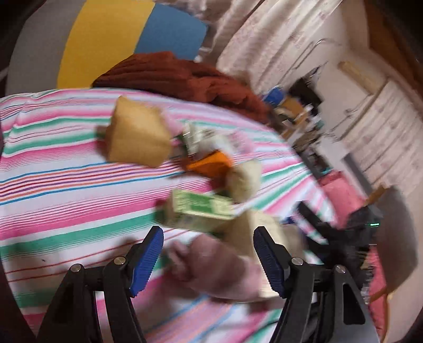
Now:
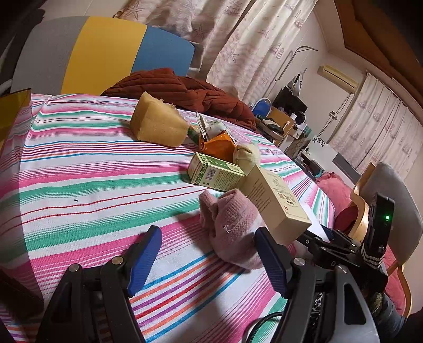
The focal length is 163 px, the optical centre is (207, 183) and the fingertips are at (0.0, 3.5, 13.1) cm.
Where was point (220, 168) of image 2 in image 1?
[201, 215]
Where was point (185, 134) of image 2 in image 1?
[168, 150]
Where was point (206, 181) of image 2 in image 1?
[183, 225]
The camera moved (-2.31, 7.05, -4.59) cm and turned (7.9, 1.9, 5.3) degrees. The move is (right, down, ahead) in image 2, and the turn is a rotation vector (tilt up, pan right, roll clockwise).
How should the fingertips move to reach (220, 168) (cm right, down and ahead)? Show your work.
Same point in image 1: (201, 215)
Lens distortion: small
With the camera's turn undone = (201, 215) rotated by (-7.9, -1.9, -5.3) degrees = (199, 240)
Parallax in y = 240 - 168 = 72 px
Pixels from centre = 240 - 183 = 57 px
Depth = (focal length * move down - pixels from centre * move ahead) / parallax = (163 * 7.05 - 57 * (-4.59)) / 72 = (1149.15 - (-261.63)) / 72 = 1410.78 / 72 = 19.6 cm
Right of the camera = (x - centre x) * depth / focal length = (220 - 207) * 19.6 / 163 = 1.6 cm
Down from the camera = (y - centre y) * depth / focal length = (168 - 183) * 19.6 / 163 = -1.8 cm
From the fingertips = (right, down, depth) - fingertips = (1.6, -1.8, 19.6) - (0.0, 3.5, 13.1) = (1.6, -5.3, 6.5) cm
Between the fingers? no
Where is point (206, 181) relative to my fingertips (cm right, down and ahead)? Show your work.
Same point in image 1: (183, 225)
Lens distortion: small
With the camera's turn undone = (183, 225) rotated by (-7.9, -1.9, -5.3) degrees = (181, 253)
Parallax in y = 253 - 181 = 72 px
Pixels from centre = 253 - 183 = 70 px
Depth = (focal length * move down - pixels from centre * move ahead) / parallax = (163 * 7.05 - 70 * (-4.59)) / 72 = (1149.15 - (-321.3)) / 72 = 1470.45 / 72 = 20.4 cm
Right of the camera = (x - centre x) * depth / focal length = (206 - 207) * 20.4 / 163 = -0.1 cm
Down from the camera = (y - centre y) * depth / focal length = (181 - 183) * 20.4 / 163 = -0.3 cm
From the fingertips = (right, down, depth) - fingertips = (-0.1, -0.3, 20.4) - (0.0, 3.5, 13.1) = (-0.1, -3.8, 7.3) cm
Between the fingers? no
